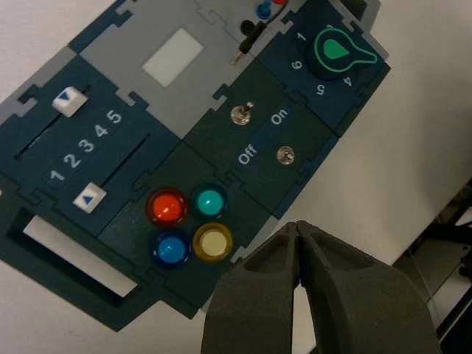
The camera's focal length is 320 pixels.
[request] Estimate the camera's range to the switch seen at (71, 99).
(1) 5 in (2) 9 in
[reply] 2
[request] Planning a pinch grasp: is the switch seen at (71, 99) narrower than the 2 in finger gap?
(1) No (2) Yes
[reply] 2
